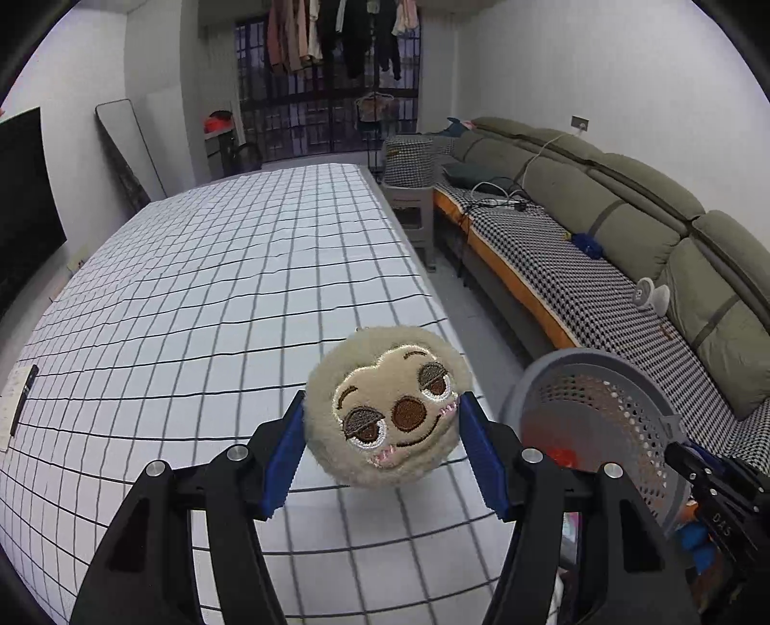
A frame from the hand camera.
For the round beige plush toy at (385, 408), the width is 5.8 centimeters.
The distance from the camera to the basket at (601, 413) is 32.3 centimeters.
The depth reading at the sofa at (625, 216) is 97.4 centimeters.
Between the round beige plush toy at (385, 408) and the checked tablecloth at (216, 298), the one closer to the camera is the round beige plush toy.
